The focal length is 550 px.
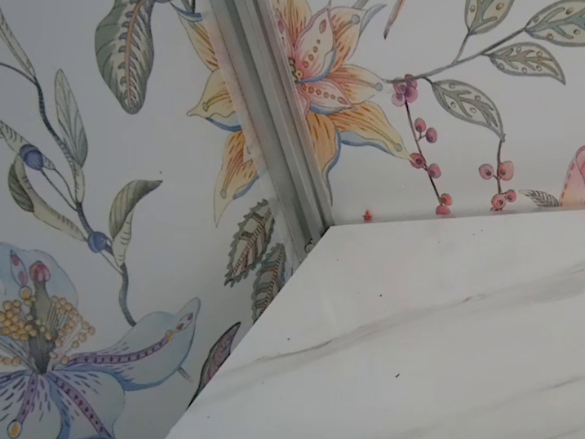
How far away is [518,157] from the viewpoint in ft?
1.556

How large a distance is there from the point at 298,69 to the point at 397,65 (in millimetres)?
95

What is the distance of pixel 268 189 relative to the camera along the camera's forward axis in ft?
1.837

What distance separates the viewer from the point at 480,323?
33.6 cm

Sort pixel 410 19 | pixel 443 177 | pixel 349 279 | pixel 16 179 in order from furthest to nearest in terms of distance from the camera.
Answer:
pixel 443 177
pixel 410 19
pixel 349 279
pixel 16 179

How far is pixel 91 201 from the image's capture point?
404mm

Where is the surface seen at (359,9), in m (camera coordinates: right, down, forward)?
(0.061, -0.166, 0.492)

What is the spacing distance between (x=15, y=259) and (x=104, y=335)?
2.70 inches

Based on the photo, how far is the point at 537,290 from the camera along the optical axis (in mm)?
345

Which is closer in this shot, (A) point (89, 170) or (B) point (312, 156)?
(A) point (89, 170)

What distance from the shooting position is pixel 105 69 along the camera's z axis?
1.390 feet

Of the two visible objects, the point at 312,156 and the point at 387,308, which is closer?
the point at 387,308

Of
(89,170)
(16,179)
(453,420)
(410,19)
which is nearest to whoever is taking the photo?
(453,420)

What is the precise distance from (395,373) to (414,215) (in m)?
0.250

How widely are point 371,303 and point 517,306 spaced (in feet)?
0.354

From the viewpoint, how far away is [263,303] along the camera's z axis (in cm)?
53.9

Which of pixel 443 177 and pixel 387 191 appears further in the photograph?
pixel 387 191

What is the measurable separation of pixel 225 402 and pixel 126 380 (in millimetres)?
83

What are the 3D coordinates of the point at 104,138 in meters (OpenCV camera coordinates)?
(-0.110, -0.046, 0.418)

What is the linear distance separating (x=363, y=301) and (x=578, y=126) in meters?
0.237

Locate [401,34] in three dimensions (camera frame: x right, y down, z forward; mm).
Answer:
(95, -147, 482)

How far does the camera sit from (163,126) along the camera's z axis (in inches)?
18.13

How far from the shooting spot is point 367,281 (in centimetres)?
43.1
